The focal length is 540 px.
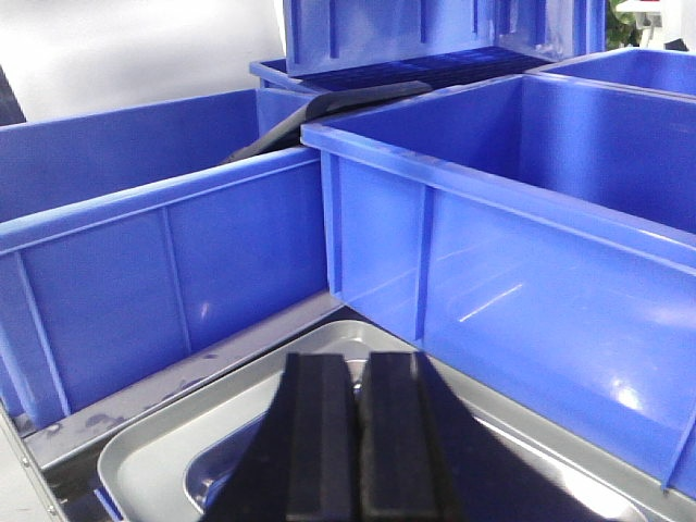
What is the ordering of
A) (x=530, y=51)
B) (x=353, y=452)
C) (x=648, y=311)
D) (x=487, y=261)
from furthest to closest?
1. (x=530, y=51)
2. (x=487, y=261)
3. (x=648, y=311)
4. (x=353, y=452)

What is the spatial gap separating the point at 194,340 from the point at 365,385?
39.0 centimetres

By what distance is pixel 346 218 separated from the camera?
472mm

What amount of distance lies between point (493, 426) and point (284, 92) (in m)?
0.525

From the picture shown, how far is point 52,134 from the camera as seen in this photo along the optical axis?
62.4 centimetres

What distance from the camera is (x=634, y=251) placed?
0.286 metres

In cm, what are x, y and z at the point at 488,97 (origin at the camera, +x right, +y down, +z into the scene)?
(16.3, -16.9, 63.0)

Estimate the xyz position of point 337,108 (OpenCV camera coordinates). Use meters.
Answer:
(-0.010, -0.125, 0.500)

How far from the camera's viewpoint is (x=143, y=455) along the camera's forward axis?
37.4 cm

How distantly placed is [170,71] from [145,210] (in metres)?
0.558

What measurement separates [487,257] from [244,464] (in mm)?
310

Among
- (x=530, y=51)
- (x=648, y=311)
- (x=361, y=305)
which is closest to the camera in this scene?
(x=648, y=311)

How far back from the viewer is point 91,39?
818mm

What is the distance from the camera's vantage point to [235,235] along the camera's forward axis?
461mm

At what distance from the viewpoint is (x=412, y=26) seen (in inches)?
29.86

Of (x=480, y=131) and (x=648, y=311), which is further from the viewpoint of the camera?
(x=480, y=131)

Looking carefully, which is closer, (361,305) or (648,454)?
(648,454)

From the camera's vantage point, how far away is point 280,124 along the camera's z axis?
1.693 feet

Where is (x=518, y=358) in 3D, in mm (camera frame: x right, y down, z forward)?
(118, 80, 379)

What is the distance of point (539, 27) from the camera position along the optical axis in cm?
78.3

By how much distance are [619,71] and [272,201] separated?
601 millimetres

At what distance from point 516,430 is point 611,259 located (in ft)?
0.480
